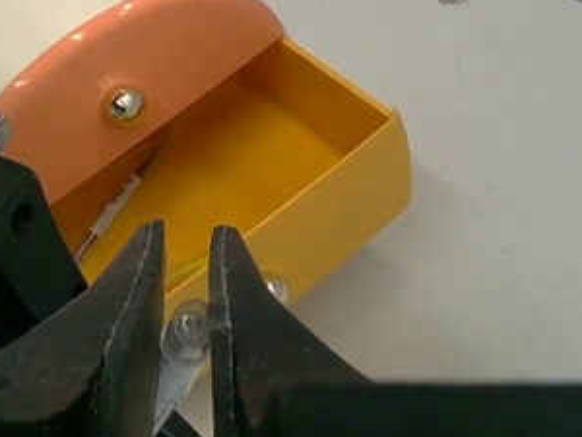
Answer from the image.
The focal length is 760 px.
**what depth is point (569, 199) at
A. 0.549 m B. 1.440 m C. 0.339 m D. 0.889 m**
A. 0.549 m

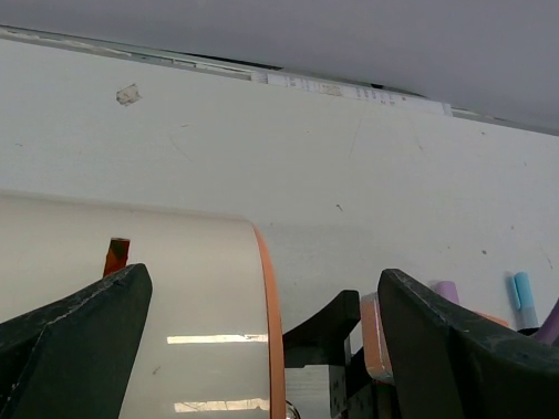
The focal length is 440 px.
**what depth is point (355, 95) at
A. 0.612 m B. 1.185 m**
A. 0.612 m

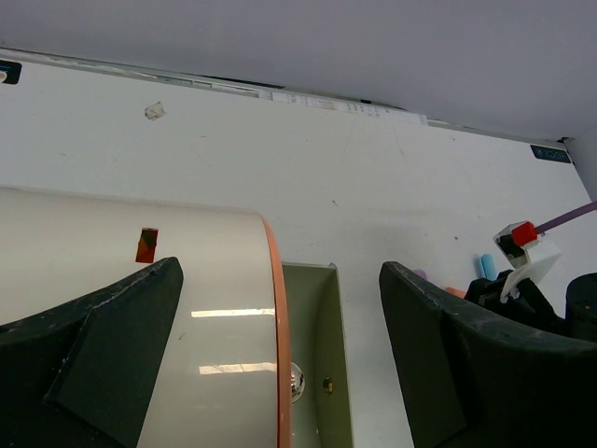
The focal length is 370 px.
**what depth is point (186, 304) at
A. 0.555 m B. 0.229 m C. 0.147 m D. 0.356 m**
C. 0.147 m

